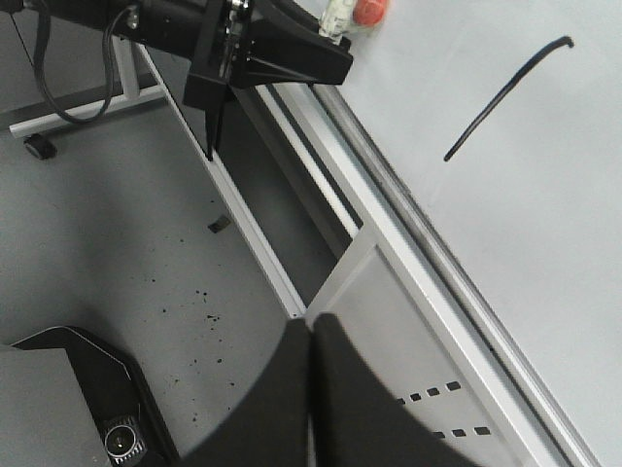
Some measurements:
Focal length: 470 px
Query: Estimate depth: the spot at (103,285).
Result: The spot at (103,285) sits about 107.4 cm away.
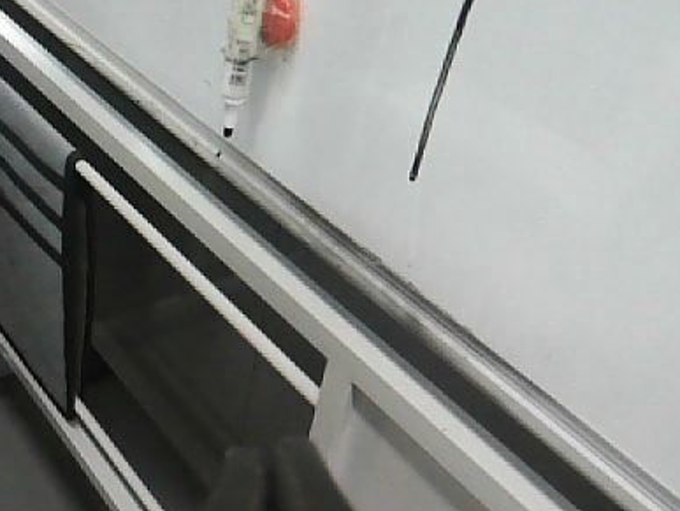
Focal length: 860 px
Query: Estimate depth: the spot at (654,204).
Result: The spot at (654,204) sits about 29.8 cm away.
